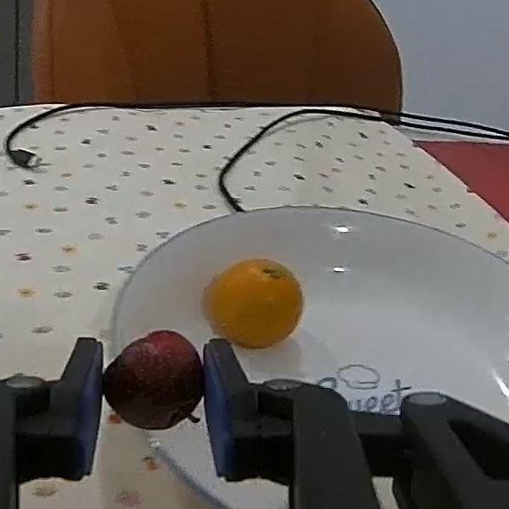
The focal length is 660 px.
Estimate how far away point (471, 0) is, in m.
1.15
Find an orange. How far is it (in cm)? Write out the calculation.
Location: (254, 300)
Opposite edges: (213, 328), (295, 279)
Size in pixels = sqrt((295 - 213)**2 + (328 - 279)**2) = 96 px
Real size ~ 4.1 cm
Depth = focal length * real size / size in pixels = 660 * 4.1 / 96 = 28.2 cm
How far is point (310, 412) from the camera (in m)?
0.09
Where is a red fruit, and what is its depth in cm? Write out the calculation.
Location: (155, 376)
Opposite edges: (121, 417), (192, 346)
Size in pixels = sqrt((192 - 121)**2 + (417 - 346)**2) = 100 px
Real size ~ 2.2 cm
Depth = focal length * real size / size in pixels = 660 * 2.2 / 100 = 14.5 cm
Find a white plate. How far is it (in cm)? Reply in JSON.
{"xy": [408, 304], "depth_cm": 30.5}
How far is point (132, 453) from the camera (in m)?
0.23
